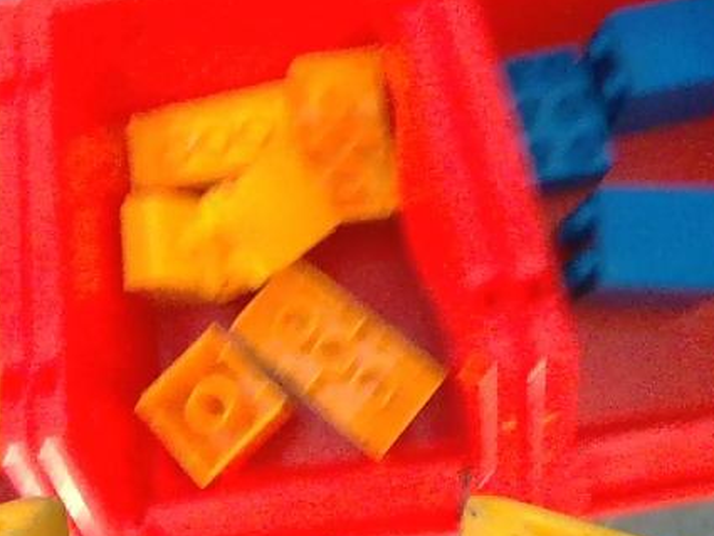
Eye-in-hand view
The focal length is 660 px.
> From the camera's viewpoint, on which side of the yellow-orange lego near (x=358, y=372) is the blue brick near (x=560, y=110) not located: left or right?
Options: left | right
left
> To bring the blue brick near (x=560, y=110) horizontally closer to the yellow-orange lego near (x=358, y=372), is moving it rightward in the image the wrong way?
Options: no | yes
yes
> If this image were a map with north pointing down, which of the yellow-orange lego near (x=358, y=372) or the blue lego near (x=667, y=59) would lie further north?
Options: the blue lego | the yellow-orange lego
the yellow-orange lego
